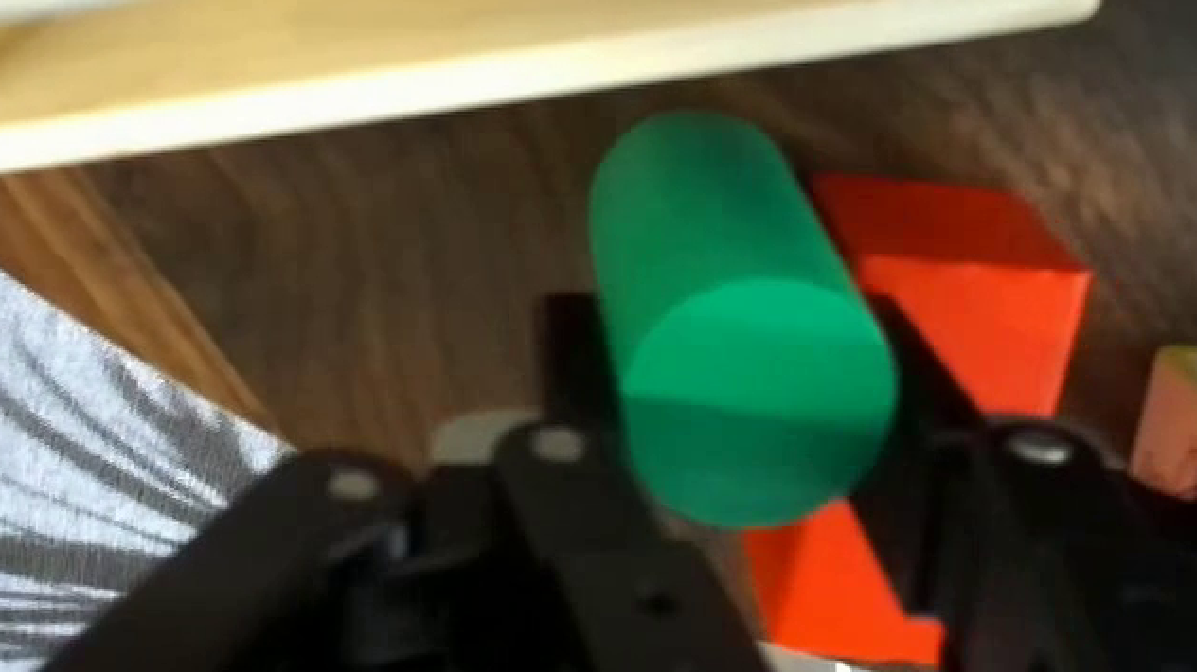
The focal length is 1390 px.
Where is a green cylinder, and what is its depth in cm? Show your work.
Pixel: (747, 345)
Opposite edges: (607, 340), (856, 294)
Span in pixels = √((856 − 607)² + (340 − 294)²) = 253 px
True span ≈ 2.6 cm
Depth = focal length × true span / span in pixels = 1390 × 2.6 / 253 = 14.3 cm
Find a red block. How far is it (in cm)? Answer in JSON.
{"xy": [949, 250], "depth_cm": 16.9}
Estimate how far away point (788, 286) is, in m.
0.140
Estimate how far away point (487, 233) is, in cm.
20.0
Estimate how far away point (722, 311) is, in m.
0.141
